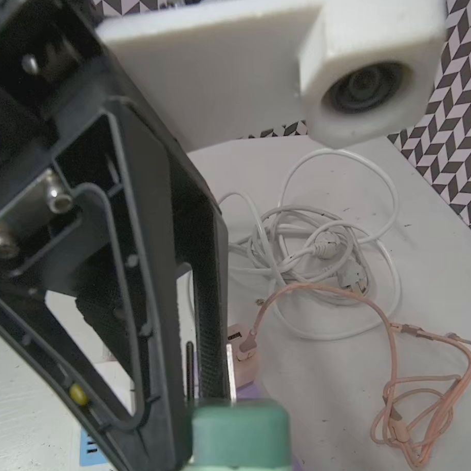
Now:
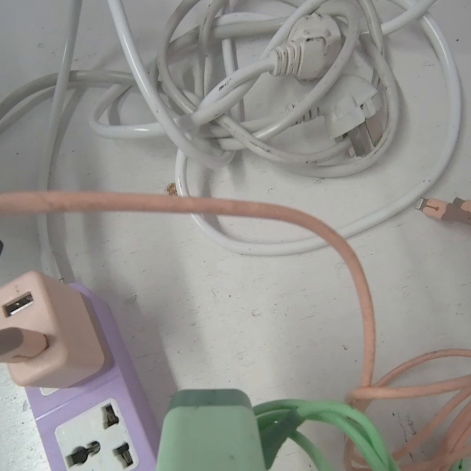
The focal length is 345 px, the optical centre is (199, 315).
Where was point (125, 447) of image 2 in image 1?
hidden
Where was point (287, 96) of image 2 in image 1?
[315, 264]
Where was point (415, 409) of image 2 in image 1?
[401, 424]
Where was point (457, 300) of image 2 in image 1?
[413, 372]
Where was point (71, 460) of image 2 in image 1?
hidden
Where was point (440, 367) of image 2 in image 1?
[410, 404]
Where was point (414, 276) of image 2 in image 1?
[390, 358]
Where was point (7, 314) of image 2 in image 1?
[227, 340]
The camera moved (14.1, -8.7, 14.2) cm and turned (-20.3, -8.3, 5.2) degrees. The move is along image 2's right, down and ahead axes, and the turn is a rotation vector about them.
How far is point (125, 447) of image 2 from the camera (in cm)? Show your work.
Match in image 1: hidden, so can't triangulate
Estimated depth ≈ 16.8 cm
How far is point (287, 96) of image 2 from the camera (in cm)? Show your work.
Match in image 1: (315, 264)
Lens distortion: small, but non-square pixels can throw off triangulation
Estimated depth ≈ 23.6 cm
